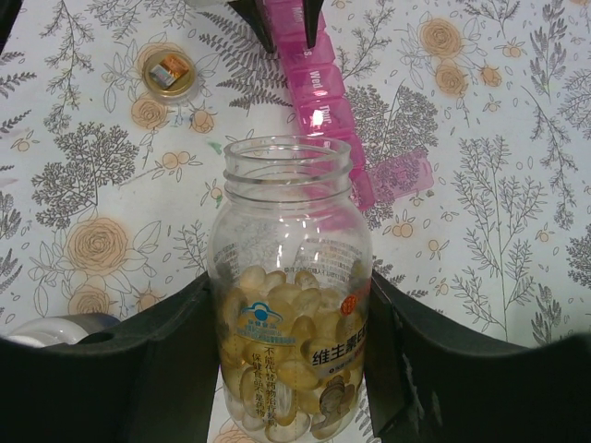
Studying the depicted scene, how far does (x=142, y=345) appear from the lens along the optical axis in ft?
0.224

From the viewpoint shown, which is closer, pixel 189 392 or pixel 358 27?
pixel 189 392

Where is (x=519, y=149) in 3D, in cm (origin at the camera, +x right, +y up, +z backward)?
(19.0, 6.4, -30.5)

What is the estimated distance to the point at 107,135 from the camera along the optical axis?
26.4cm

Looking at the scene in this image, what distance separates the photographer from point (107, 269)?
0.246 meters

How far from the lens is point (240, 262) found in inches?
3.81

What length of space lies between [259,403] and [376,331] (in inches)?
1.61

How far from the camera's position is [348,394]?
113 mm

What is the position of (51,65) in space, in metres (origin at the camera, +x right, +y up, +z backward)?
(-0.183, 0.120, -0.269)

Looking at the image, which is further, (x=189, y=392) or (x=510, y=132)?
(x=510, y=132)

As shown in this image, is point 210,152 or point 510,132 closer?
point 210,152

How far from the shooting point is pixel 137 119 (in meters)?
0.269

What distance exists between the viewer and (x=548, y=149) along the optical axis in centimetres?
30.9

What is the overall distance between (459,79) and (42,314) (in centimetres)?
36.6

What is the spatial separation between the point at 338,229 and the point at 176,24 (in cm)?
27.2

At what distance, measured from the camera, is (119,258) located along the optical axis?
248 mm

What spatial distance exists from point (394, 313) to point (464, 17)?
0.338m
